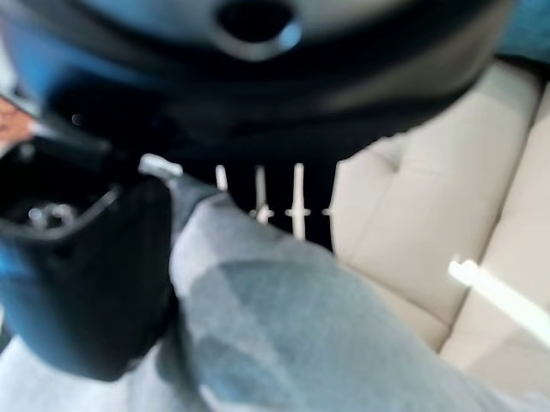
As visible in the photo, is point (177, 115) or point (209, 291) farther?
point (209, 291)

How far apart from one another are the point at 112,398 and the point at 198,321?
0.044 metres

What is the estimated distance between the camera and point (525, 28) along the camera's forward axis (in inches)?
15.01

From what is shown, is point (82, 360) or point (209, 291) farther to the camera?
point (209, 291)

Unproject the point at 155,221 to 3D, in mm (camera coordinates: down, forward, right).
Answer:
(2, 70, -32)

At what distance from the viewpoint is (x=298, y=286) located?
9.3cm

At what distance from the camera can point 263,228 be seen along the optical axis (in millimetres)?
102

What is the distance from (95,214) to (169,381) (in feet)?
0.204

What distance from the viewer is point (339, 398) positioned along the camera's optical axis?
83 millimetres

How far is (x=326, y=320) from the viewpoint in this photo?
3.58 inches

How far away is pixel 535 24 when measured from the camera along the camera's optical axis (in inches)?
14.48

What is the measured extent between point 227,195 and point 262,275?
1.36 inches

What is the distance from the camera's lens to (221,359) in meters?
0.081

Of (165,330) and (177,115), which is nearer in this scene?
(177,115)

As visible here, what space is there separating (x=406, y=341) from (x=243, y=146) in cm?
8.9

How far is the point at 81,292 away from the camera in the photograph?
0.192 ft

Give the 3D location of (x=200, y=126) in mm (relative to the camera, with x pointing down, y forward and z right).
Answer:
(-21, 61, -18)

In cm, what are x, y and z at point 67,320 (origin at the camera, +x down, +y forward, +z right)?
(2.5, 6.2, -5.0)

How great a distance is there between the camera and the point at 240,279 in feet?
0.306

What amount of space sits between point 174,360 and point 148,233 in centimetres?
4.6

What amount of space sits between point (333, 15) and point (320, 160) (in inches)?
1.82
